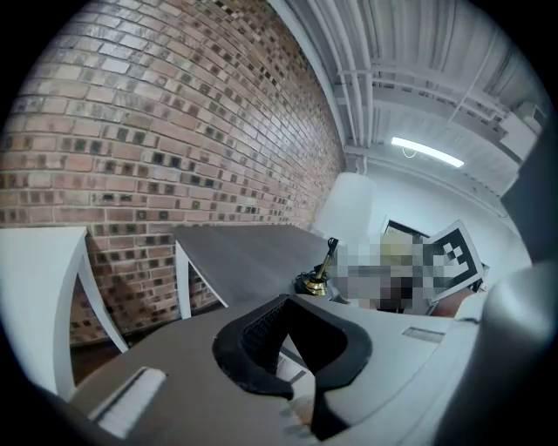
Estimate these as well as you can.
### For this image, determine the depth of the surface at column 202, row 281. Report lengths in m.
Approx. 0.767 m.

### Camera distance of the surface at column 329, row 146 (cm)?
Approx. 170.1 cm.

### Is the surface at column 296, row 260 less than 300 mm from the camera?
No.

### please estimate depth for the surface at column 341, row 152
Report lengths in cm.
Approx. 231.3 cm.

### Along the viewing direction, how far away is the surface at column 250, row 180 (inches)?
Approx. 32.9 in.

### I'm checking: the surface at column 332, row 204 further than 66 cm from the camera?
No.

